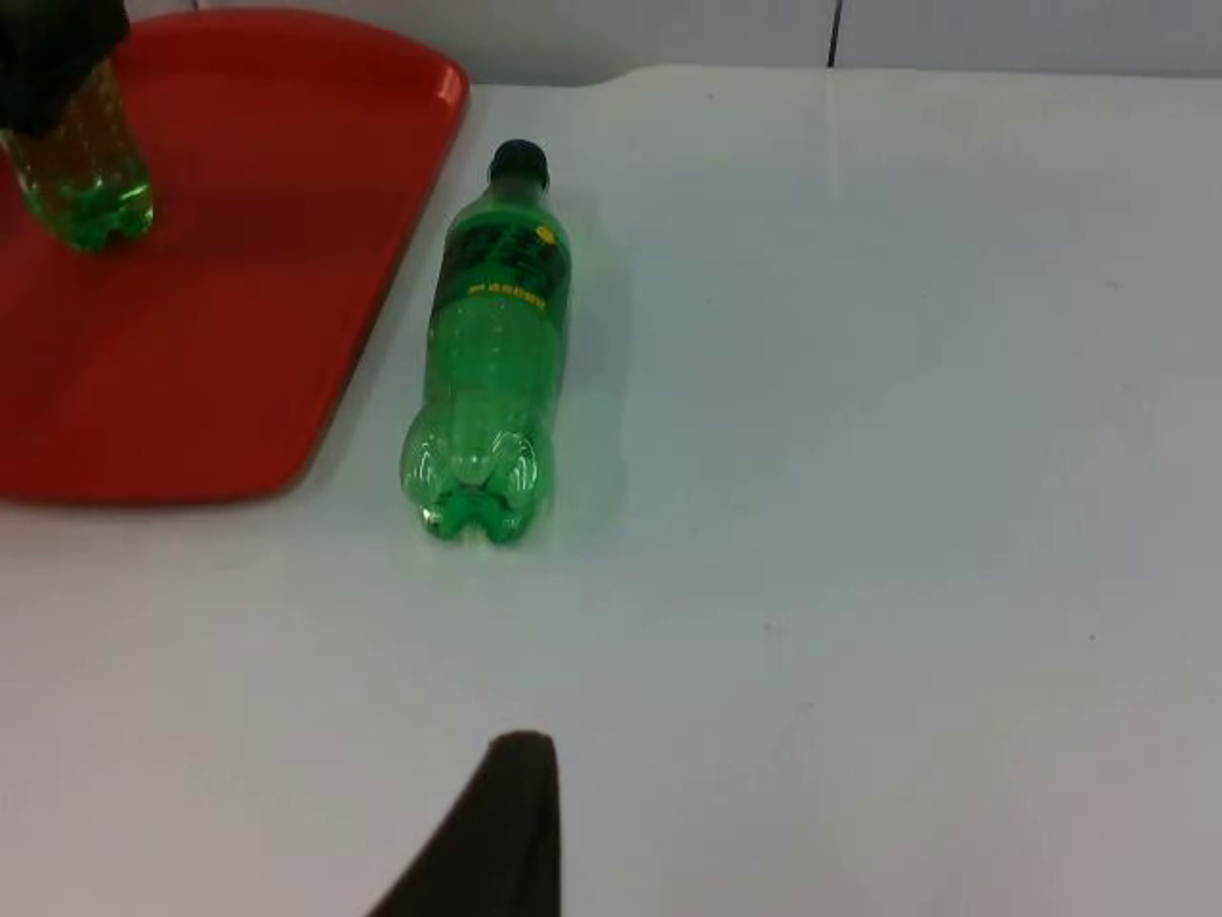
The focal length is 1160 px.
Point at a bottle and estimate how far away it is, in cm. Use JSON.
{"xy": [478, 449], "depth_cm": 46.2}
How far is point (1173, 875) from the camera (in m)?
0.40
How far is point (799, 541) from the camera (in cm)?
48.8
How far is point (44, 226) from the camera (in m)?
0.62
